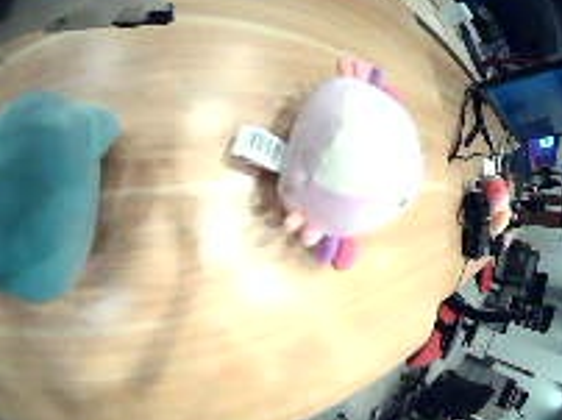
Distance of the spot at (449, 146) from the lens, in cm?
It's roughly 40.9 cm from the lens.
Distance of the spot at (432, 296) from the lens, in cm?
It's roughly 32.2 cm from the lens.
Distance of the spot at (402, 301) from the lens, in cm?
It's roughly 27.4 cm from the lens.
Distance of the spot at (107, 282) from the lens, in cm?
It's roughly 12.6 cm from the lens.
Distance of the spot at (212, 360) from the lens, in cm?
It's roughly 16.1 cm from the lens.
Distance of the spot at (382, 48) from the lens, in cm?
It's roughly 24.2 cm from the lens.
